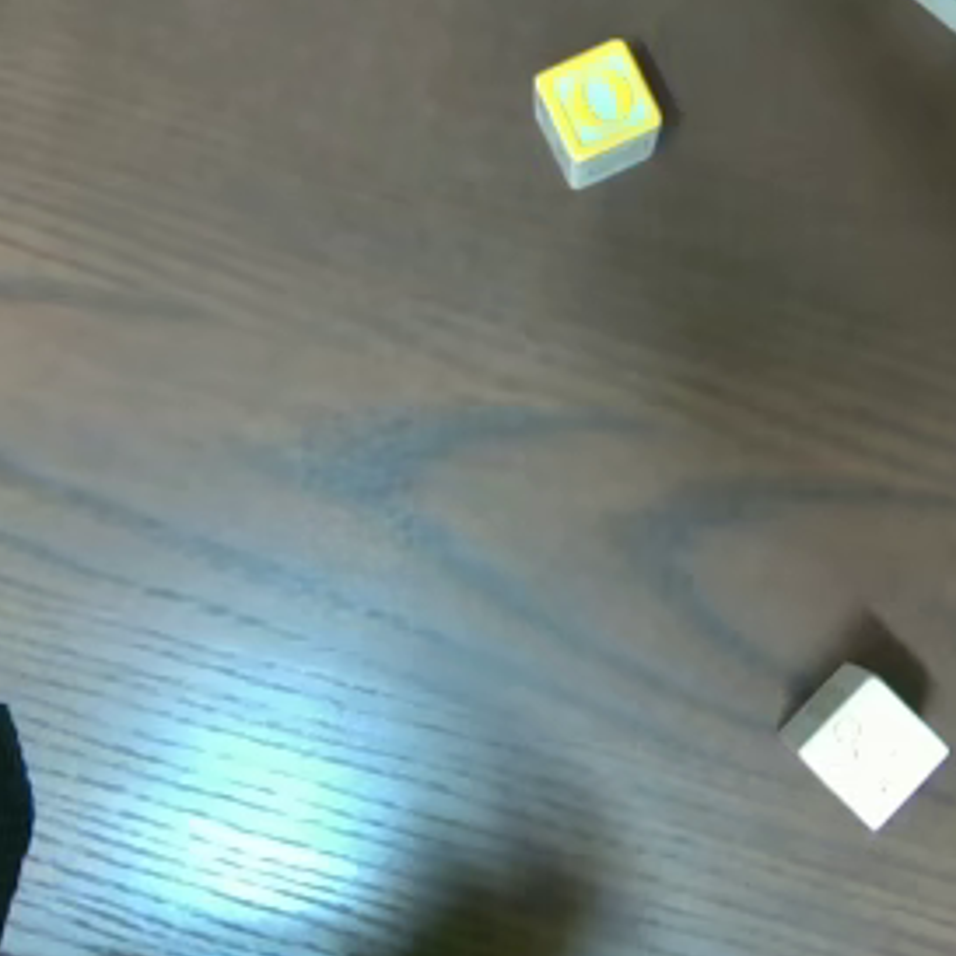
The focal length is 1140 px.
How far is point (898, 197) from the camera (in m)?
0.363
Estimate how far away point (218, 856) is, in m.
0.334
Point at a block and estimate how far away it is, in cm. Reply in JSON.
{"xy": [856, 733], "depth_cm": 31.1}
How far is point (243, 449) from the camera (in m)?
0.352
